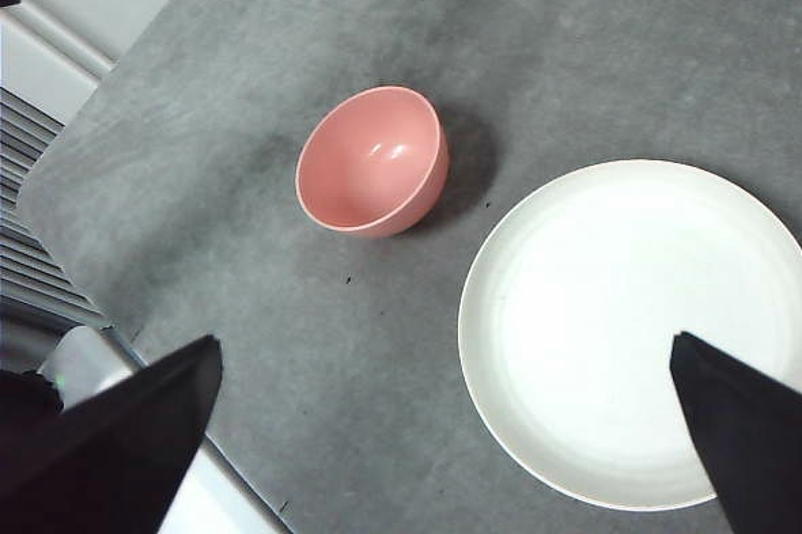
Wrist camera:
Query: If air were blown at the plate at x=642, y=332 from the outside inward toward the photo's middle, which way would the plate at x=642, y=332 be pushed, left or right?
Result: left
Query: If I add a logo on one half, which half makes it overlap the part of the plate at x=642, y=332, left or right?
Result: right
